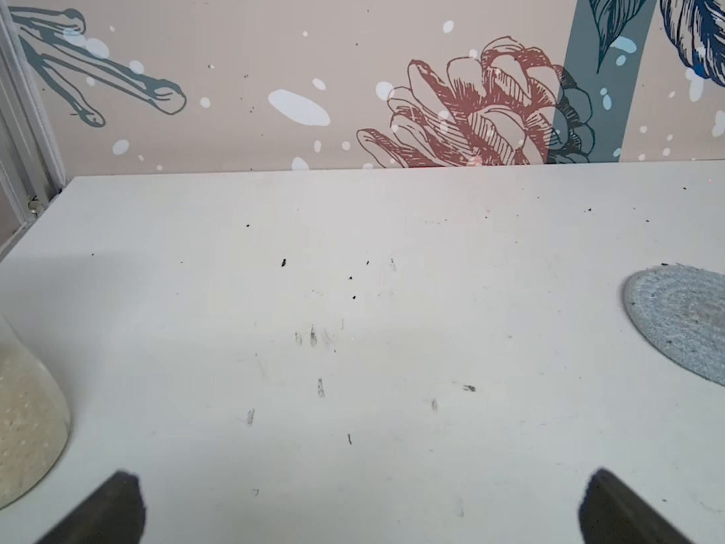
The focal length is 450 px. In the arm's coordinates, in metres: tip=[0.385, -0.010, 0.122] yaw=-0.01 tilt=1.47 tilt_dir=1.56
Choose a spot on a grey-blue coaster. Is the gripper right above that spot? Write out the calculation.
Grey-blue coaster: at (708, 319)
Where the gripper would land: below the image
Error right in the image ≈ 0.229 m
Error up in the image ≈ 0.166 m
Image right, in the arm's axes = (cos(yaw), sin(yaw)) = (cos(-0.01), sin(-0.01)) = (1.000, -0.010)
Image up, in the arm's axes = (-sin(yaw), cos(yaw)) = (0.010, 1.000)
Move = error right * image right + error up * image up = 0.229 * (1.000, -0.010) + 0.166 * (0.010, 1.000) = (0.231, 0.164) m
Goal = tip + move = (0.385, -0.010) + (0.231, 0.164) = (0.616, 0.154) m
Length of the move = sqrt(0.231^2 + 0.164^2) = 0.283 m
Lined up (within 0.02 m)? 0.283 >= 0.02, so no
